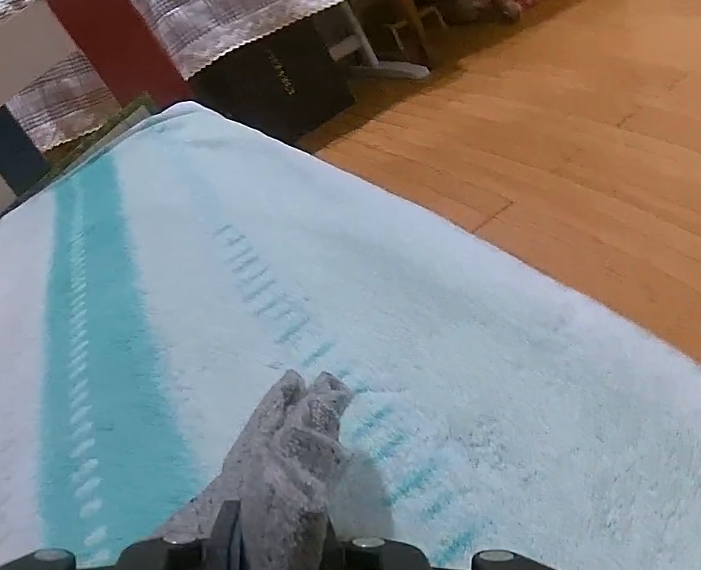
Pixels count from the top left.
Question: For this photo, is the spot at (372, 92) or the spot at (133, 74) closer to the camera?
A) the spot at (372, 92)
B) the spot at (133, 74)
Answer: B

Question: Quick one: the spot at (669, 101) or the spot at (243, 384), which is farther out from the camera?
A) the spot at (243, 384)
B) the spot at (669, 101)
Answer: B

Question: How far does the camera sit from the spot at (72, 299)?
A) 0.930 m
B) 0.530 m
Answer: B

